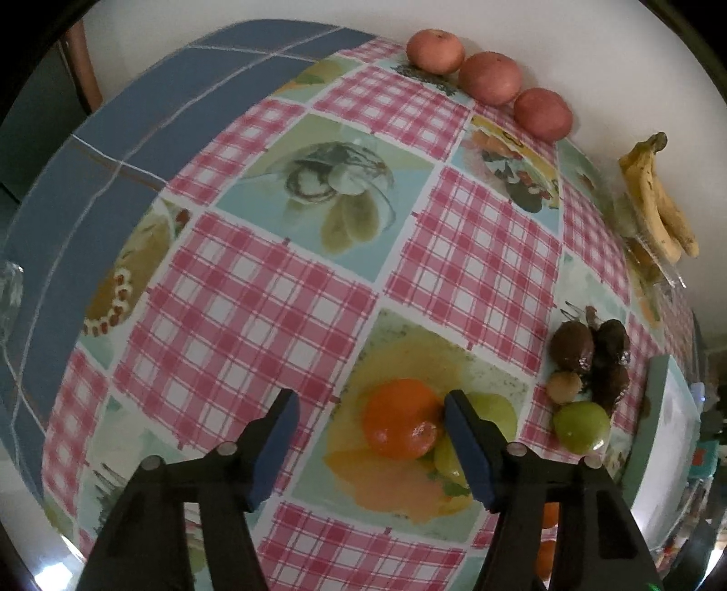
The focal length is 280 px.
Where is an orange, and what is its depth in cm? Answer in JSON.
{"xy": [402, 418], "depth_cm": 11.2}
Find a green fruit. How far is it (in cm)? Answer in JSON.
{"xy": [581, 427], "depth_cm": 13.2}
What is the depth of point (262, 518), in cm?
11.3
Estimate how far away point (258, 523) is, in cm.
11.1
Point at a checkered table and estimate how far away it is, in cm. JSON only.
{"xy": [255, 299], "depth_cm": 14.0}
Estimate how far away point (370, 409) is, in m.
0.12
